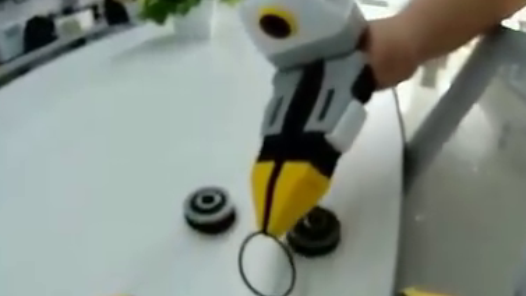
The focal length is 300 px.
Question: To pick up the small round metal wheel at (x=211, y=212), how wide is it across?
Answer: 41 mm

Question: Looking at this photo, what's the depth of the small round metal wheel at (x=211, y=212)?
Answer: 232 mm

